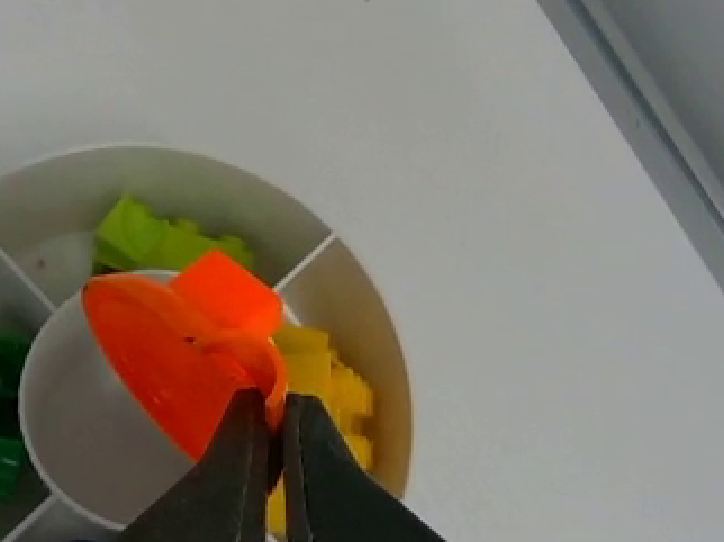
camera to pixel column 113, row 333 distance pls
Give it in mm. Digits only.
156
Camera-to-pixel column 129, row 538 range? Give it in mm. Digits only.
85
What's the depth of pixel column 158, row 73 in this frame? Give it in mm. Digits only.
352
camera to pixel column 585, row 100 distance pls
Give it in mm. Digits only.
418
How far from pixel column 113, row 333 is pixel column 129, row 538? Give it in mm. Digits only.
75
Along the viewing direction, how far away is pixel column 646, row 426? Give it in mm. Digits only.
383
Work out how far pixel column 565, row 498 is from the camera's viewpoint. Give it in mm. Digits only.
361
